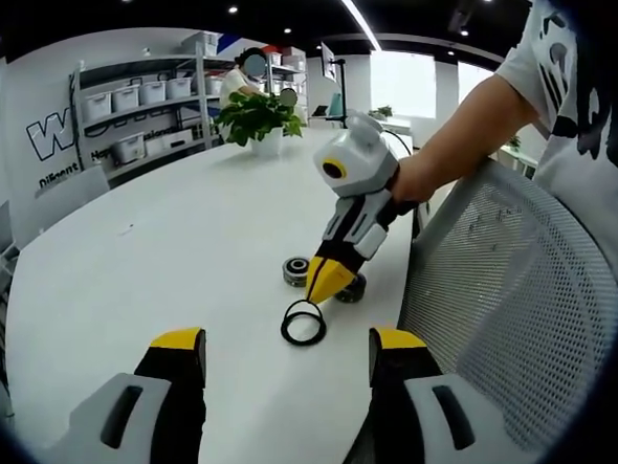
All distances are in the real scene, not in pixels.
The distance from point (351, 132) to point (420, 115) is 5.323 metres.
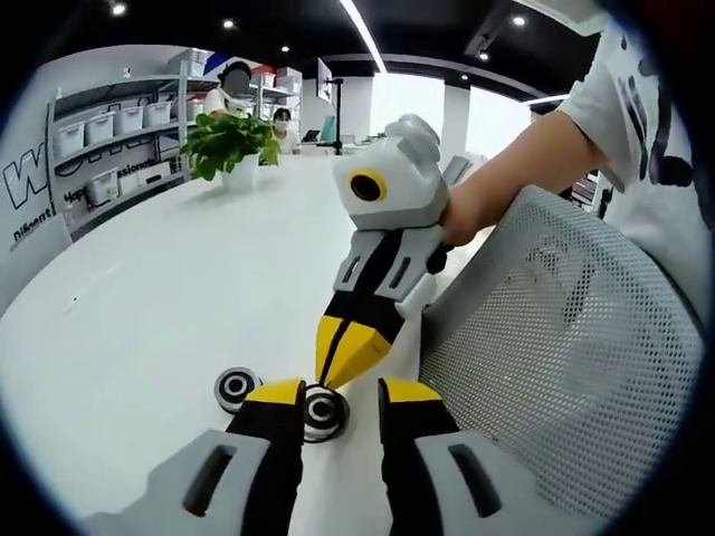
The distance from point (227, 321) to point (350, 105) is 5.370 metres.
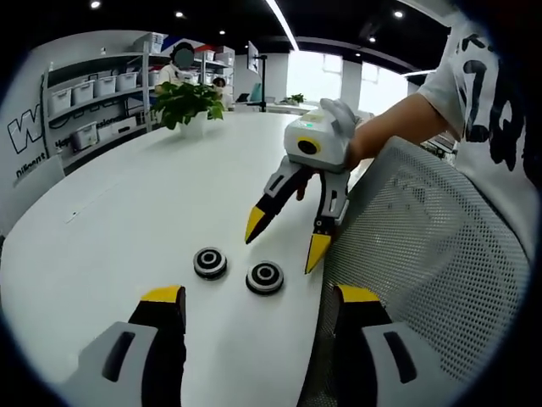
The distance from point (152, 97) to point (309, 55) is 4.324 metres.
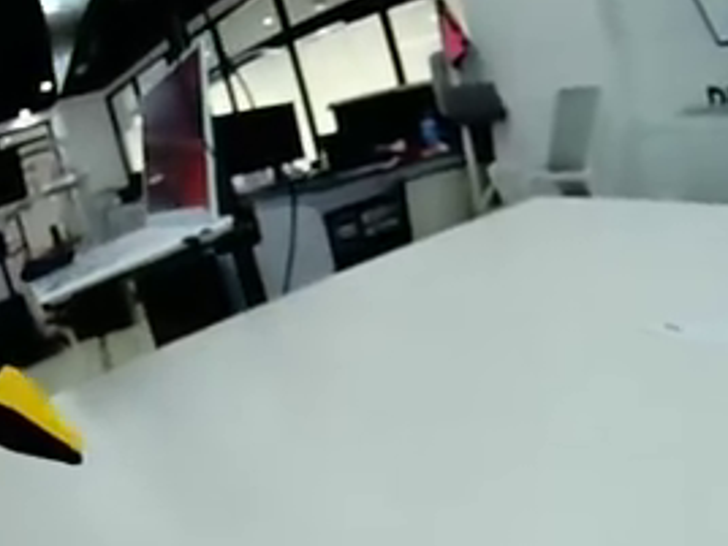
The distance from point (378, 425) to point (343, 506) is 0.088 metres.
